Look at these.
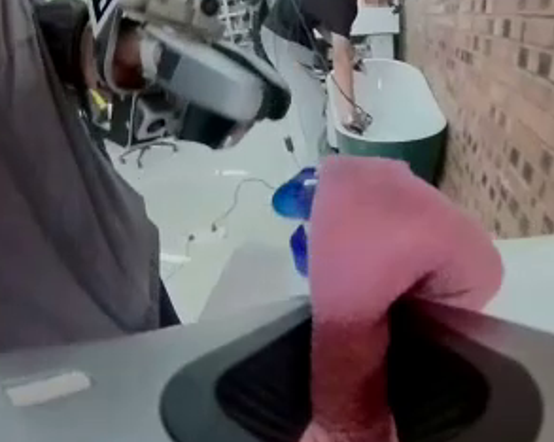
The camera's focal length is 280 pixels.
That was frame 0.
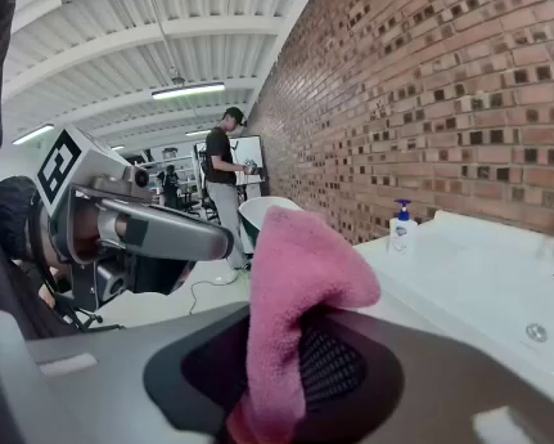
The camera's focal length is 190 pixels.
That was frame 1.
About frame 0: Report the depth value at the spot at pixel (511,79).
around 46.8cm
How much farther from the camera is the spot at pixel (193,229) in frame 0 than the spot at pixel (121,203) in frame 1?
176.2cm
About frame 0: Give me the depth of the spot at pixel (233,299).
around 30.3cm
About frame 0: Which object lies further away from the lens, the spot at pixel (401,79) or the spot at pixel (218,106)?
the spot at pixel (401,79)
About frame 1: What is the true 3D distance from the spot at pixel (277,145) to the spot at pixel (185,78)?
around 233.4cm
